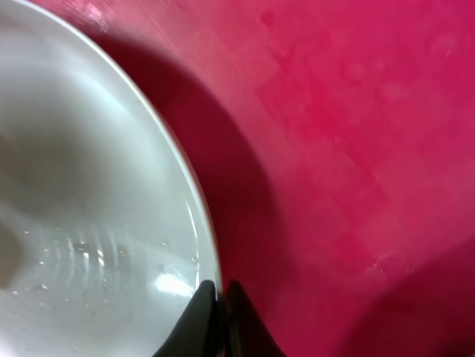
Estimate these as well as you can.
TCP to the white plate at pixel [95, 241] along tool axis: 0.027 meters
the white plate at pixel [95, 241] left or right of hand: Left
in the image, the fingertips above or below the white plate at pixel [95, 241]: Below
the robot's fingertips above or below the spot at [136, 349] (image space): Above
